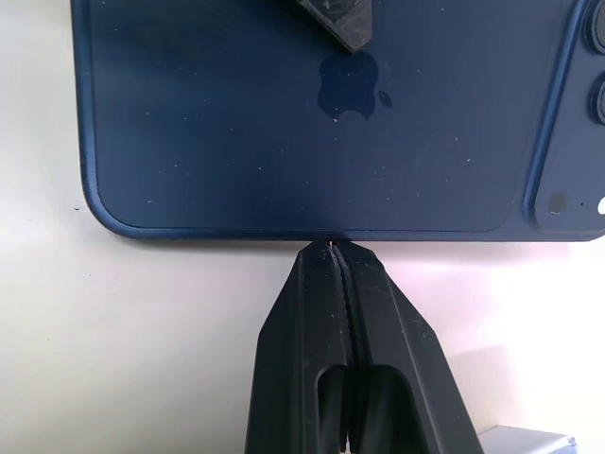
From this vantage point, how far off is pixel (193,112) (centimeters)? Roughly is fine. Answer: Close to 8 cm.
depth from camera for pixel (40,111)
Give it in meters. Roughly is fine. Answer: Depth: 0.08 m.
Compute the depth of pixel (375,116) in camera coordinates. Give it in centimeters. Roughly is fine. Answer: I'd estimate 9 cm.
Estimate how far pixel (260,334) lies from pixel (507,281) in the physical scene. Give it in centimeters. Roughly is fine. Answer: About 10 cm.
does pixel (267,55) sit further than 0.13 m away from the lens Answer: nope
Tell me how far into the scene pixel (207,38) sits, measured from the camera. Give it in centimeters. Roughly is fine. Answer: Looks like 8 cm.
